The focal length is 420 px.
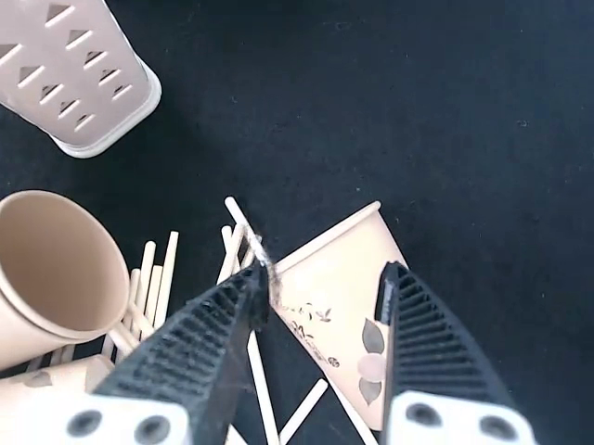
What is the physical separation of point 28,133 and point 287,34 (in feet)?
0.570

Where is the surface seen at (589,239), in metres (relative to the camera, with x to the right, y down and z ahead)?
(0.168, 0.013, 0.238)

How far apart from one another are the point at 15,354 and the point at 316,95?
0.669 feet

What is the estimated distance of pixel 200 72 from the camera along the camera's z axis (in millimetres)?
266

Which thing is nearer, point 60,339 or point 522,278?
point 60,339

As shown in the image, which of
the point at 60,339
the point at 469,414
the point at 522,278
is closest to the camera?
the point at 469,414

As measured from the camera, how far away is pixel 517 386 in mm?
227

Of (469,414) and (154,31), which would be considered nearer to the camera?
(469,414)

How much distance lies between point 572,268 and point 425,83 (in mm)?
135

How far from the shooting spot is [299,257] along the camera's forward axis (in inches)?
6.91

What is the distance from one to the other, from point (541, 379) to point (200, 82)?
0.261 metres

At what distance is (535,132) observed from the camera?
0.250 metres

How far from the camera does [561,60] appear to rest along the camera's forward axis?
0.257 m

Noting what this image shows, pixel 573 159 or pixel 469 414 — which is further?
pixel 573 159

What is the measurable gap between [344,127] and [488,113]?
3.38 inches

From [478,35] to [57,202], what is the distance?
260 millimetres

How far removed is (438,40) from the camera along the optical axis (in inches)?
10.35

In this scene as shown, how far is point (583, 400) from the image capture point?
224mm

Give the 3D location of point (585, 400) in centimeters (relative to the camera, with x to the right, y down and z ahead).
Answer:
(15.7, 9.8, 22.4)

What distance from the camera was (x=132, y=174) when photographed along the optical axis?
0.841ft

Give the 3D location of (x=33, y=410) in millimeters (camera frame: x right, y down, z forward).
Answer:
(-108, 81, 177)

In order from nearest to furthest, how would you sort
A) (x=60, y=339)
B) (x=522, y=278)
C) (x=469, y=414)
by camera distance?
(x=469, y=414) < (x=60, y=339) < (x=522, y=278)

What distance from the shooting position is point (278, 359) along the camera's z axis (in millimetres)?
233
